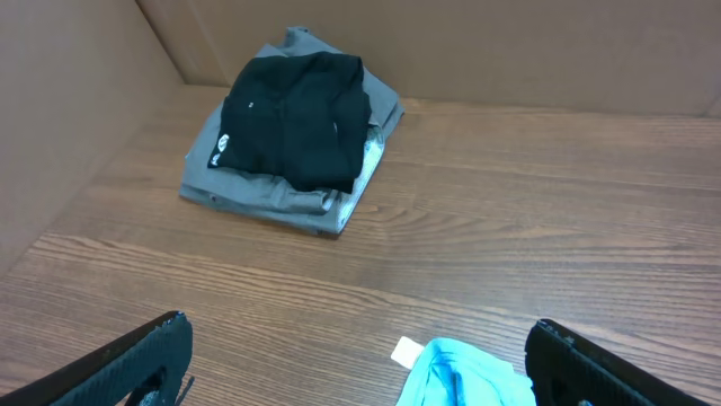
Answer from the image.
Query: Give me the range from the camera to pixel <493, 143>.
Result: 561 millimetres.
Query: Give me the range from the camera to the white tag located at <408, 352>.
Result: 375 millimetres.
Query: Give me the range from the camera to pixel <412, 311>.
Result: 402 millimetres.
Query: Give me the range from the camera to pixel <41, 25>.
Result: 495 millimetres.
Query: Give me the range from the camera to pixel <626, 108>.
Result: 574 millimetres.
